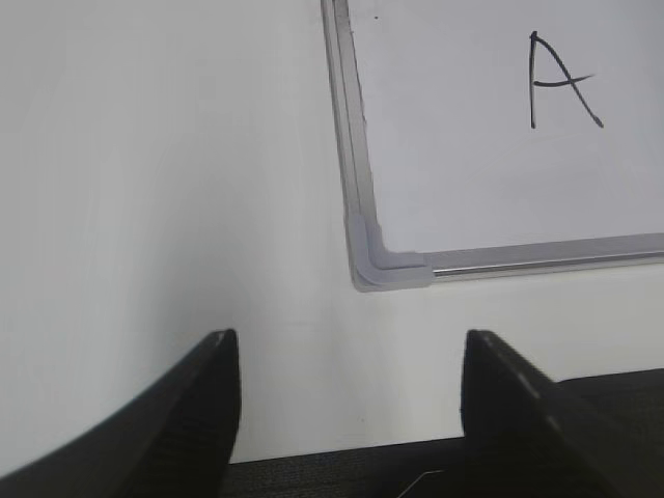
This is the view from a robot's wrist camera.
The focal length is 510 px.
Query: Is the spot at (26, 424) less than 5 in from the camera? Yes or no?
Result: No.
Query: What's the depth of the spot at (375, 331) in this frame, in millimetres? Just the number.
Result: 308
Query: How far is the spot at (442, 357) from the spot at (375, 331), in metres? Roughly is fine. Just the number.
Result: 0.04
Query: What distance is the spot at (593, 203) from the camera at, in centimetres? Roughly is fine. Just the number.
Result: 34
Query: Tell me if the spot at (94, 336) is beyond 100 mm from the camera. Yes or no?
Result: Yes.
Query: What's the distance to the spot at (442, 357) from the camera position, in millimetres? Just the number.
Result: 303
